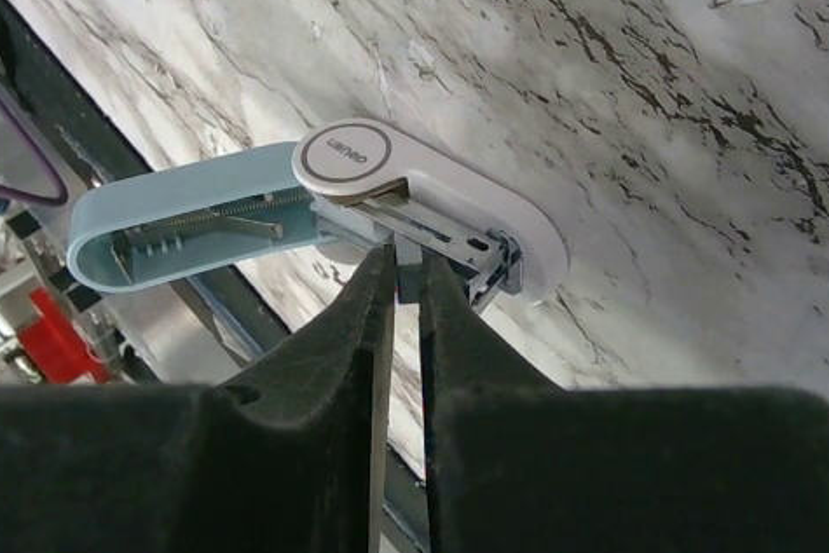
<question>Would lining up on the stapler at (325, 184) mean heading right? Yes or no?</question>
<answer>No.</answer>
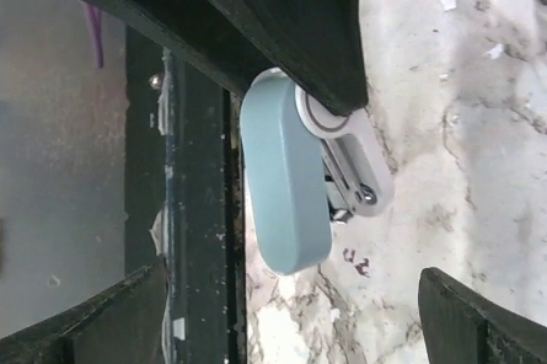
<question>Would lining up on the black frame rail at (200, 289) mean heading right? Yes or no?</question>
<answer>No.</answer>
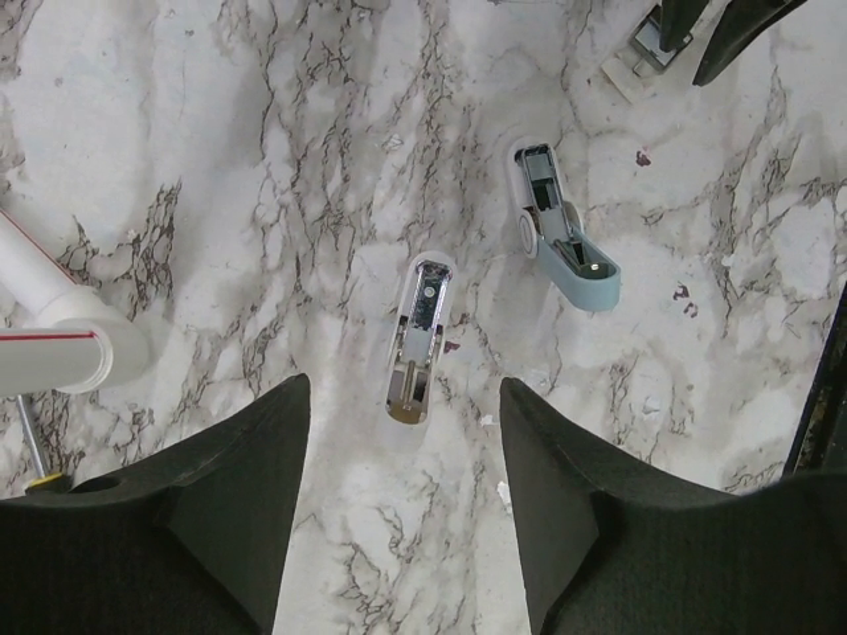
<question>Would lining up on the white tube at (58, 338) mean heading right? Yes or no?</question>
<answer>No.</answer>
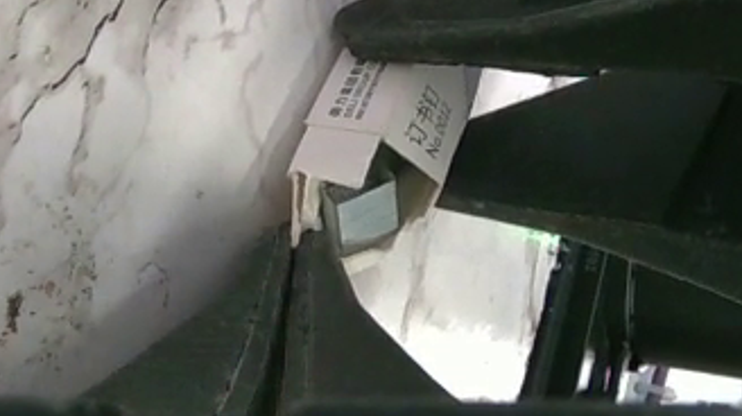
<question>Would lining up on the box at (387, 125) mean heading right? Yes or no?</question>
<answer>Yes.</answer>
